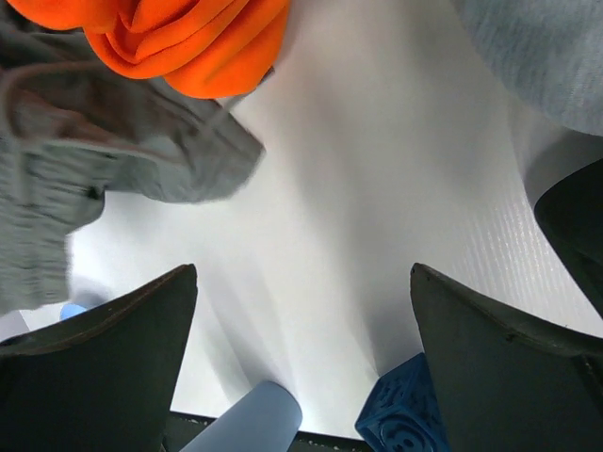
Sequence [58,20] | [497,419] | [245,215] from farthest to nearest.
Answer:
[245,215] > [58,20] > [497,419]

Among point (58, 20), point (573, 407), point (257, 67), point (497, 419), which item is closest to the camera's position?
point (573, 407)

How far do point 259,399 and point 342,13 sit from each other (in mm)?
341

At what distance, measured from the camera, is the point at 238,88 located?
0.250 m

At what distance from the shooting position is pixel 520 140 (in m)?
0.199

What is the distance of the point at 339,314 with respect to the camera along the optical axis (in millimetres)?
307

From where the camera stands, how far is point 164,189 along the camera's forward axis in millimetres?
344

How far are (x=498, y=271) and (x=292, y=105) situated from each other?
177 mm

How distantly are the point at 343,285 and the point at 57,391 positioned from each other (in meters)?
0.243

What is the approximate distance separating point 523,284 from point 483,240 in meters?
0.036

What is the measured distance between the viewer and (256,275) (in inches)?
13.57

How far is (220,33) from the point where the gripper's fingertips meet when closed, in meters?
0.138

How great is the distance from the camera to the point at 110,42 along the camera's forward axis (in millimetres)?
215

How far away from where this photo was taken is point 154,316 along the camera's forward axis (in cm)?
10.6

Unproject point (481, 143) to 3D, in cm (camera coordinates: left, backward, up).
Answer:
(-10.1, -20.9, 4.9)

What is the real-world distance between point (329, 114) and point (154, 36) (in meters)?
0.115

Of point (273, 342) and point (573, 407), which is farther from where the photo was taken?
point (273, 342)

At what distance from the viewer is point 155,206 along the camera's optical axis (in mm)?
392

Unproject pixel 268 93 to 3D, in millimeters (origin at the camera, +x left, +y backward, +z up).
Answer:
(28, -272, 100)

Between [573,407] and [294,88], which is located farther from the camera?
[294,88]

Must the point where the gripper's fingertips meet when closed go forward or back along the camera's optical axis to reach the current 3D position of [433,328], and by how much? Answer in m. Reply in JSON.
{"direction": "back", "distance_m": 0.027}

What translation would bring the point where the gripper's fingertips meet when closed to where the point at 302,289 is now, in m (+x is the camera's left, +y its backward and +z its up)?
(0.001, -0.170, -0.036)

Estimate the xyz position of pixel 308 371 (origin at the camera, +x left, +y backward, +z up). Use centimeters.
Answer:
(-0.3, -35.2, -13.7)

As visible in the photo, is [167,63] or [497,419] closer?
[497,419]

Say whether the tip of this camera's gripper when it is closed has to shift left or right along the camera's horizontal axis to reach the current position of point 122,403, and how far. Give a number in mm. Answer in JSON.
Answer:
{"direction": "left", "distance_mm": 43}

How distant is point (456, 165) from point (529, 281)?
83mm

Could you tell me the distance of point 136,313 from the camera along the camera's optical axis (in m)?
0.095
